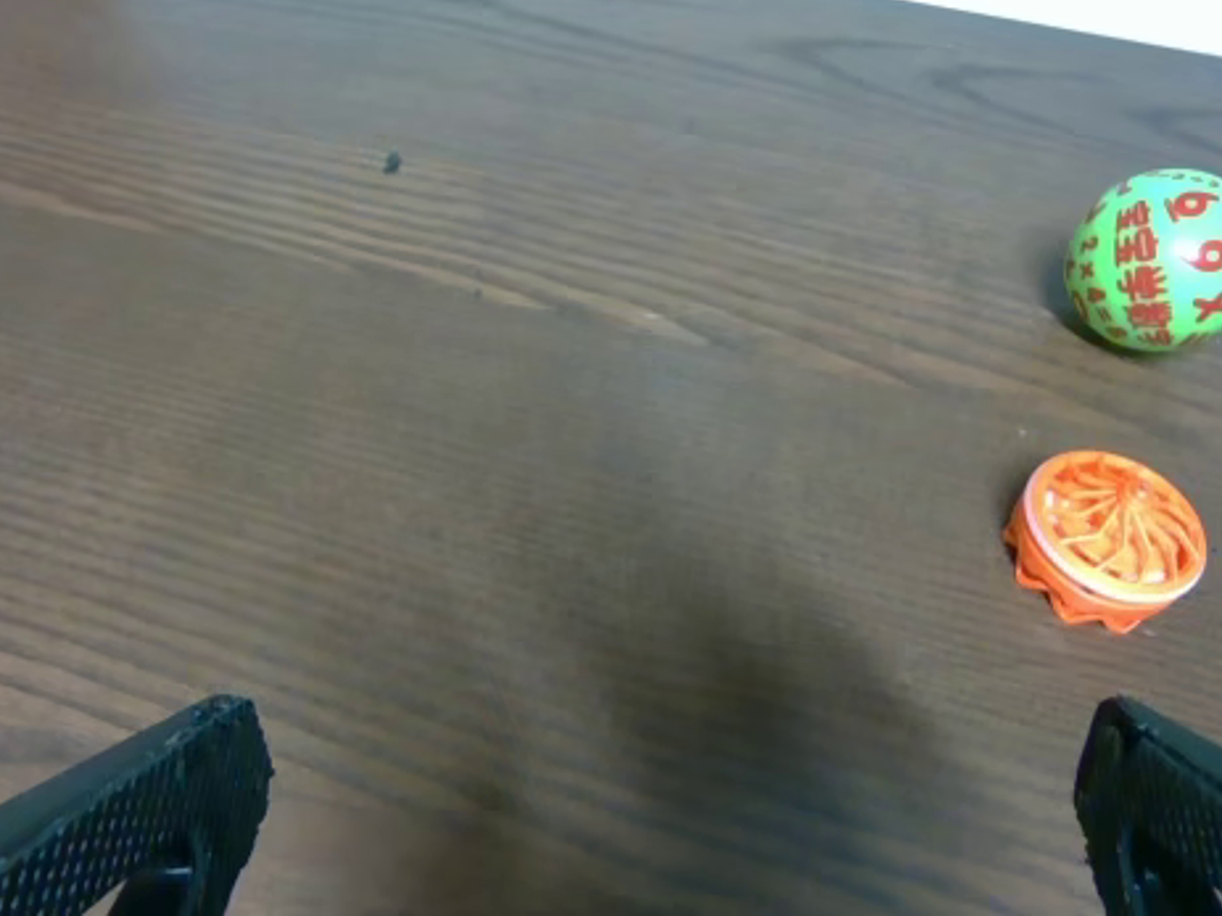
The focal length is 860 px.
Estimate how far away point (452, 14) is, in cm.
47.1
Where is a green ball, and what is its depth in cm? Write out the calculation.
Position in the image: (1165, 267)
Opposite edges: (1166, 170), (1166, 349)
Span in the image = 349 - 170 = 179 px
True span ≈ 6.3 cm
Distance from the camera = focal length · true span / span in the image = 860 · 6.3 / 179 = 30.3 cm
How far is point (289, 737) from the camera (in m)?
0.210
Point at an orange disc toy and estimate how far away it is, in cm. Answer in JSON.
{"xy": [1107, 537], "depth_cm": 24.2}
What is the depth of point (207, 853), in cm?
8.5
